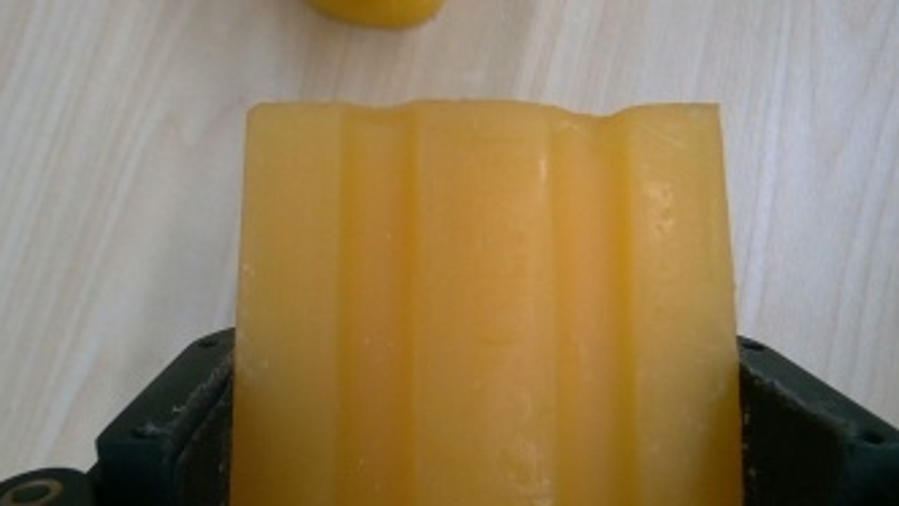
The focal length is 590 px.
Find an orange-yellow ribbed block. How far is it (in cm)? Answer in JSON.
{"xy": [488, 474], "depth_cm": 7.3}
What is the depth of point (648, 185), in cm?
7.7
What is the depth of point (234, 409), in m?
0.078
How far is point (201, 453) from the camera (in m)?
0.071
